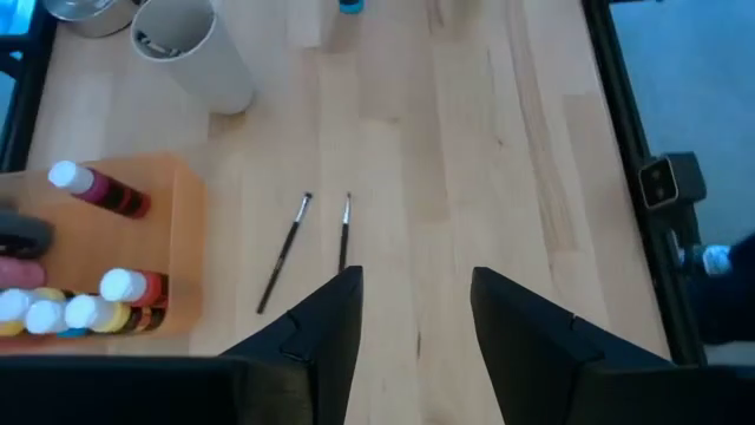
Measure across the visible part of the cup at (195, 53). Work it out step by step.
Real span ≈ 7.5 cm
Edge pixels: (174, 81), (221, 22)
Span in pixels = √((221 − 174)² + (81 − 22)²) = 75 px
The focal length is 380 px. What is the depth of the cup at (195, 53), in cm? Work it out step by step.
Distance = focal length × real span / span in pixels = 380 × 7.5 / 75 = 38.0 cm
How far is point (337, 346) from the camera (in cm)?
7.3
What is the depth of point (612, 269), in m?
0.378
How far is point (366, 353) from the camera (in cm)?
37.8
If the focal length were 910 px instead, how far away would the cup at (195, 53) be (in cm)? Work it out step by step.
Distance = focal length × real span / span in pixels = 910 × 7.5 / 75 = 91.0 cm
